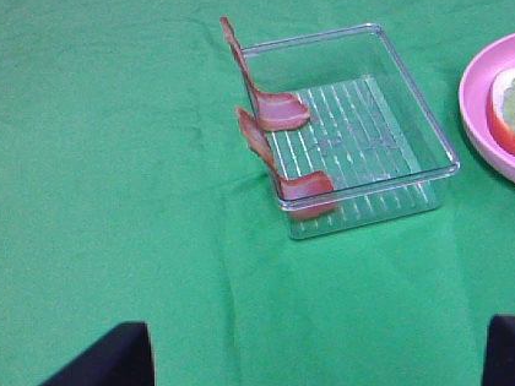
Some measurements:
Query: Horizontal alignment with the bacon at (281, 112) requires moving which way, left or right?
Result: left
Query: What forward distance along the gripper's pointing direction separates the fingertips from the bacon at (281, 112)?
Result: 43.1cm
